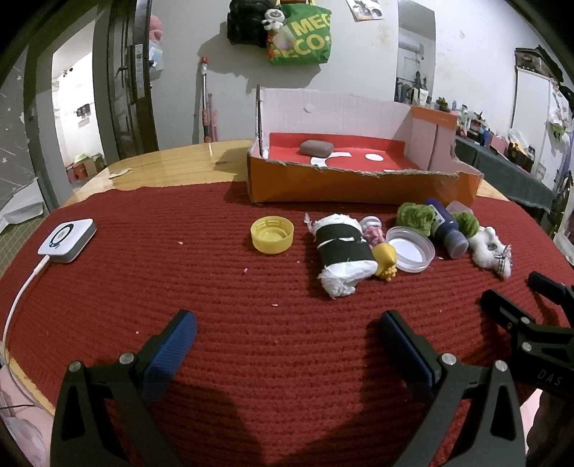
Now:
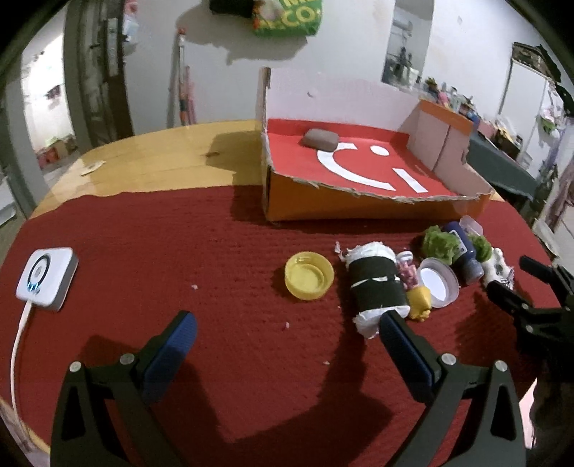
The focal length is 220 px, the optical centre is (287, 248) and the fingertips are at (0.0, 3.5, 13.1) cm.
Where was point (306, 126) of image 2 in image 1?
[303, 138]
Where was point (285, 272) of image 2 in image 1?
[251, 228]
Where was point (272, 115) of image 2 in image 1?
[272, 129]
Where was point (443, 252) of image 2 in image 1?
[417, 221]
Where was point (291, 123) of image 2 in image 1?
[289, 135]
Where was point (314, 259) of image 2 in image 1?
[281, 223]
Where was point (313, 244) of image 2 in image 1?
[287, 217]
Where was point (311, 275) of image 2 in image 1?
[276, 235]
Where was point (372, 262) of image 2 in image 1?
[339, 228]
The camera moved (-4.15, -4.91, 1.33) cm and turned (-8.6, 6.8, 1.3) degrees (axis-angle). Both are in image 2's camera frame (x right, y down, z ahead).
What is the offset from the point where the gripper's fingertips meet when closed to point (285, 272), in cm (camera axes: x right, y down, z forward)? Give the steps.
Same point in image 1: (251, 228)
Lens distortion: small
With the camera's turn undone = (251, 228) rotated by (8.6, -6.8, -1.3) degrees = (221, 194)
Parallax in y = 194 - 272 = -78 px
Pixels from centre = 194 - 248 = -54 px
Depth = (focal length * move down - pixels from centre * move ahead) / parallax = (220 * (-4.91) - (-54) * 1.33) / (-78) = (-1080.2 - (-71.82)) / (-78) = -1008.38 / (-78) = 12.9 cm
Right of the camera = (x - centre x) * depth / focal length = (285 - 287) * 12.9 / 220 = -0.1 cm
Down from the camera = (y - centre y) * depth / focal length = (272 - 248) * 12.9 / 220 = 1.4 cm
Offset = (right, down, depth) - fingertips = (-0.1, 1.4, 12.9) - (0.0, 3.5, 13.1) = (-0.1, -2.1, -0.2) cm
Between the fingers? no
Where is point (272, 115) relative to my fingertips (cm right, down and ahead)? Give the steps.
Same point in image 1: (272, 129)
Lens distortion: too large to triangulate
Depth: about 26.8 cm
Right of the camera: about -2.0 cm
Down from the camera: about -18.8 cm
Offset = (right, down, depth) - fingertips = (-2.0, -18.8, 26.8) - (0.0, 3.5, 13.1) = (-2.0, -22.3, 13.7) cm
Between the fingers? no
